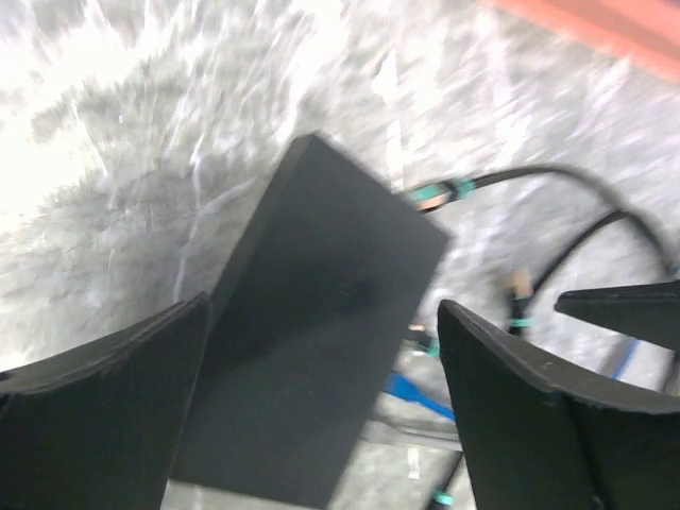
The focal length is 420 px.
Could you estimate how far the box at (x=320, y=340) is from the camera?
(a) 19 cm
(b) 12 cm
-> (a)
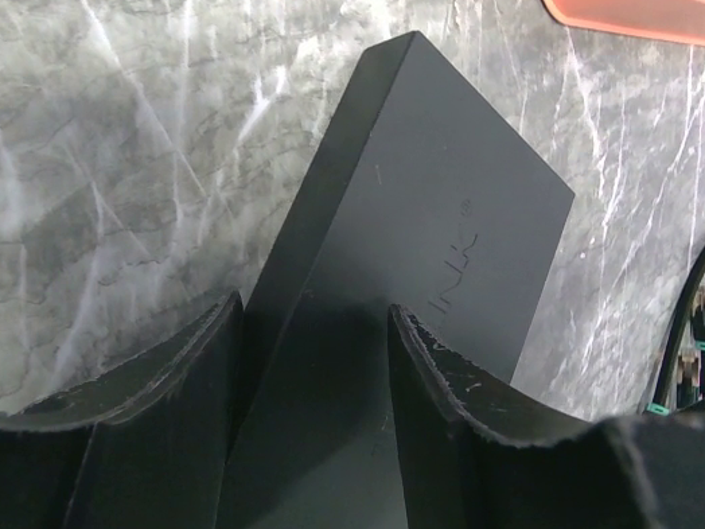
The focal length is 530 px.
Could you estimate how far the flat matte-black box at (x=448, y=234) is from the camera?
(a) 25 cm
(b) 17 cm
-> (b)
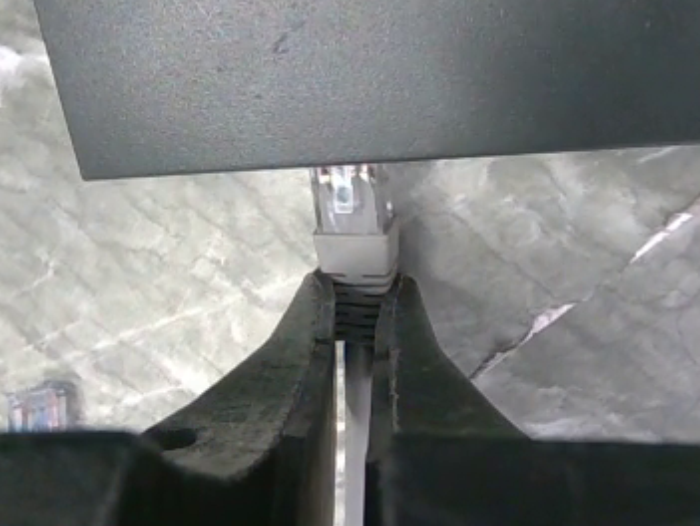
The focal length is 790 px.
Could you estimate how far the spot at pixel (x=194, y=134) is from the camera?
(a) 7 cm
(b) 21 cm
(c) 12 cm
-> (c)
